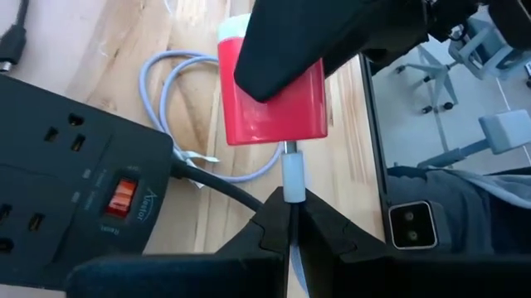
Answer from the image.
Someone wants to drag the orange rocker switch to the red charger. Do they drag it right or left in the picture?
Right.
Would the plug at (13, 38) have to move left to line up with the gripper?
No.
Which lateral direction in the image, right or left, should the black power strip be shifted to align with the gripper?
Right.
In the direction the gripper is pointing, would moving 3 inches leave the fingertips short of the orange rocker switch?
No.
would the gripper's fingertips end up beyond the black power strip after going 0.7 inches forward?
No.
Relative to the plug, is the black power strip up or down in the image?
Down.
